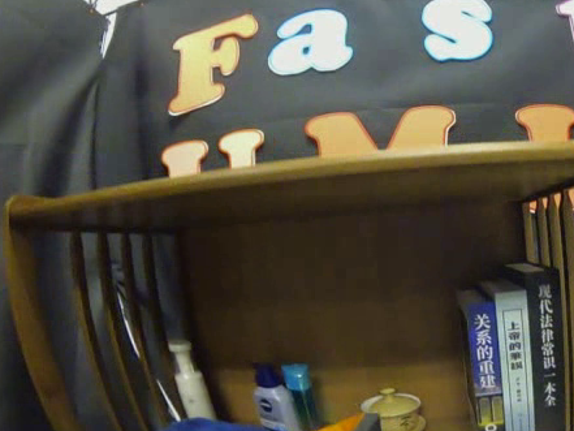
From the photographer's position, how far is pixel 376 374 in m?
0.640

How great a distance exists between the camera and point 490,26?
99.9cm

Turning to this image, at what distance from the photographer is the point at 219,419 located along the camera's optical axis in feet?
2.430

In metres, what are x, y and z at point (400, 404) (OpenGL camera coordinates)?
(0.145, -0.316, -0.553)

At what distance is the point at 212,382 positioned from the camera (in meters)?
0.743

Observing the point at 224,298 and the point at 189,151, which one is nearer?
the point at 224,298

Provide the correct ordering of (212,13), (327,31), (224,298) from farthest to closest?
1. (212,13)
2. (327,31)
3. (224,298)

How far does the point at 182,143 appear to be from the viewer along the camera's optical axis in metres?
1.233

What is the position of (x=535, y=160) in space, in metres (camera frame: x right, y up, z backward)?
(0.165, 0.046, -0.252)

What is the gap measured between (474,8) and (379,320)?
102.4cm

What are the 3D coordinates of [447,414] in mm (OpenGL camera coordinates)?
(236, -379, -595)

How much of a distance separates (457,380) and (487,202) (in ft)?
1.095

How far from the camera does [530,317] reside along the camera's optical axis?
39.3 cm

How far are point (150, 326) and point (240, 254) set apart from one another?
0.211 m

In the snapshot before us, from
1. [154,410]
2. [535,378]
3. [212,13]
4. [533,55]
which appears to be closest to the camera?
[535,378]

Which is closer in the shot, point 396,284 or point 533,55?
point 396,284

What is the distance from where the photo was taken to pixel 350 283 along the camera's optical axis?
0.667m

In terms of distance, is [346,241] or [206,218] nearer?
[206,218]

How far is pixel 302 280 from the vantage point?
69.5cm

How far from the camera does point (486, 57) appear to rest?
991 millimetres

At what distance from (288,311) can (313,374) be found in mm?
127

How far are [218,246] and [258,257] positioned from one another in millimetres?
81

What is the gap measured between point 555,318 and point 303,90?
945 millimetres
